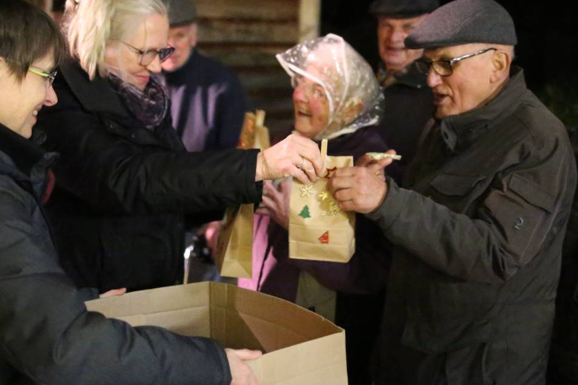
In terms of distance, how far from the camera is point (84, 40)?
2.68m

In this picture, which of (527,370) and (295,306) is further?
(527,370)

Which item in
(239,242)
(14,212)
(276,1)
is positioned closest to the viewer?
(14,212)

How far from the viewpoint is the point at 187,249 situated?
482 centimetres

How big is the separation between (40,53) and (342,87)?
1637 mm

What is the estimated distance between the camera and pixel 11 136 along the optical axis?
1.80 meters

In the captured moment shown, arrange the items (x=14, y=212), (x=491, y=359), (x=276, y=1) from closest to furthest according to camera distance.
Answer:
(x=14, y=212), (x=491, y=359), (x=276, y=1)

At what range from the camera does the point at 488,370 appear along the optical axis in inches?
101

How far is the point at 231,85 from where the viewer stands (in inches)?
210

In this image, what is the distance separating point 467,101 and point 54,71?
1344mm

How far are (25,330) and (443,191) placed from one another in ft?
4.72

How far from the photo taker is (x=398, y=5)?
187 inches

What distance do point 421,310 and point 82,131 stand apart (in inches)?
46.8

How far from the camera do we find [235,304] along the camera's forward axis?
7.61 ft

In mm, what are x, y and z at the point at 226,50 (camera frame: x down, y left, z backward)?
(-1176, 518, -6972)

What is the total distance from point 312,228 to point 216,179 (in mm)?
381

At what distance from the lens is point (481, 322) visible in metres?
2.56

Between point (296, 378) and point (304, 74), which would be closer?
point (296, 378)

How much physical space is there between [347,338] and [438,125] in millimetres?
1063

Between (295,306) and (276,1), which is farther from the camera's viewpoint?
(276,1)

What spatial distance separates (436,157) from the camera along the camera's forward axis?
9.48 ft

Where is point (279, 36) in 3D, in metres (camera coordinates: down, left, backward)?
(-1.35, 0.08, -7.30)

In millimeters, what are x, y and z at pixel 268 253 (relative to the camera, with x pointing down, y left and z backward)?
(249, 82, -3444)
